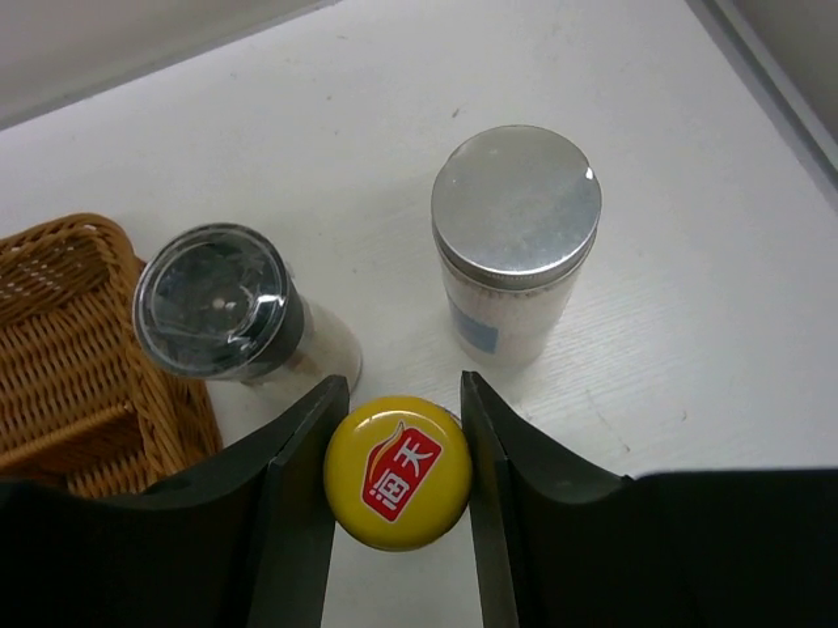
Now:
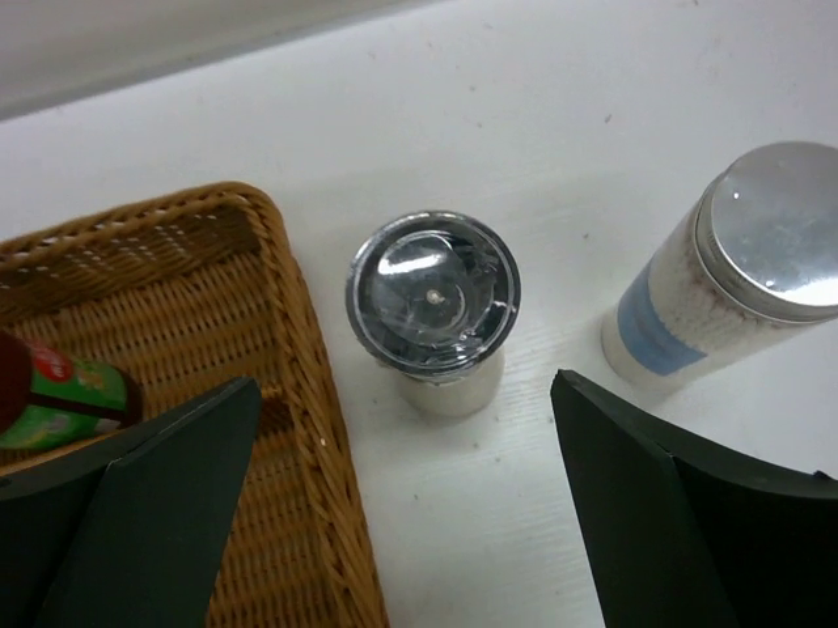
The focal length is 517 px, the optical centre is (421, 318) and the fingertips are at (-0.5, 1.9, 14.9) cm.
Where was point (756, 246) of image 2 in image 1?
[469, 227]
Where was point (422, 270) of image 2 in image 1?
[197, 281]
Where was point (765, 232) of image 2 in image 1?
[477, 213]
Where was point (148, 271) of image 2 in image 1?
[23, 306]
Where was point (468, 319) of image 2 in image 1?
[247, 320]
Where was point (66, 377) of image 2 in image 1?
out of view
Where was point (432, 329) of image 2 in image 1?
[215, 333]
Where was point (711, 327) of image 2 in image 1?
[476, 304]
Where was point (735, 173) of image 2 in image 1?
[454, 163]
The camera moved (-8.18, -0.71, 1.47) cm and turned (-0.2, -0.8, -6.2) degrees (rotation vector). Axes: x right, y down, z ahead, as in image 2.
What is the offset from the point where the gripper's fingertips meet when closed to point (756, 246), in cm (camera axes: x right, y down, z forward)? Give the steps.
In image 1: (469, 227)
Lens distortion: small
With the camera's turn undone = (469, 227) rotated by (0.2, 0.8, 6.2) degrees = (486, 231)
Parallax in x = 486 - 756 = -270 px
Pixels from centre = 486 - 421 = 65 px
Depth = (focal length * move right - pixels from centre * move ahead) / parallax = (517 * (-8.18) - 65 * 1.47) / (-270) = (-4229.06 - 95.55) / (-270) = -4324.61 / (-270) = 16.0 cm
Right of the camera: about 10.5 cm
Down from the camera: about -2.3 cm
From the fingertips = (right, down, depth) - fingertips = (10.5, -2.3, 16.0) - (-0.5, 1.9, 14.9) = (11.0, -4.2, 1.1) cm
Is that point where the fingertips would close? no
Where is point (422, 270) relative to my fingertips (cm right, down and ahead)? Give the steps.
In image 1: (197, 281)
Lens distortion: small
With the camera's turn undone = (197, 281) rotated by (0.2, 0.8, 6.2) degrees = (211, 256)
Parallax in x = 211 - 422 = -211 px
Pixels from centre = 211 - 421 = -210 px
Depth = (focal length * move right - pixels from centre * move ahead) / parallax = (517 * (-8.18) - (-210) * 1.47) / (-211) = (-4229.06 - (-308.7)) / (-211) = -3920.36 / (-211) = 18.6 cm
Right of the camera = (x - centre x) * depth / focal length = (422 - 421) * 18.6 / 517 = 0.0 cm
Down from the camera = (y - centre y) * depth / focal length = (270 - 318) * 18.6 / 517 = -1.7 cm
From the fingertips = (right, down, depth) - fingertips = (0.0, -1.7, 18.6) - (-0.5, 1.9, 14.9) = (0.5, -3.6, 3.7) cm
Is that point where the fingertips would close? no
